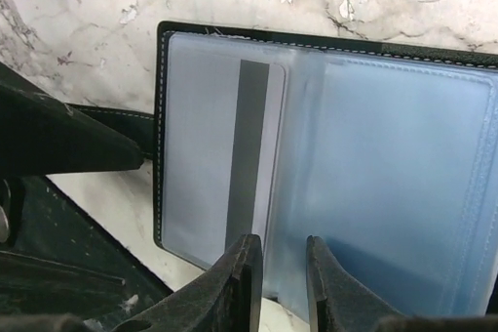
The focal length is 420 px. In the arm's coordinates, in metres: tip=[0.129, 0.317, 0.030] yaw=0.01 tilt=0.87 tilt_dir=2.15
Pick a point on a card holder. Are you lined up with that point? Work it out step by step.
Card holder: pixel (348, 141)
Where the gripper would land if it went straight down: (298, 238)
Gap right in the picture ~ 0.022 m
Gap up in the picture ~ 0.037 m
Picture right, in the arm's axes = (cos(yaw), sin(yaw)) = (cos(0.01), sin(0.01)) = (1.000, 0.010)
Picture up, in the arm's axes = (-sin(yaw), cos(yaw)) = (-0.010, 1.000)
Move = gap right * picture right + gap up * picture up = 0.022 * (1.000, 0.010) + 0.037 * (-0.010, 1.000) = (0.022, 0.037) m
Target = tip + move = (0.129, 0.317) + (0.022, 0.037) = (0.151, 0.354) m
Distance to move = sqrt(0.022**2 + 0.037**2) = 0.043 m
Lined up (within 0.02 m)? 0.043 >= 0.02, so no
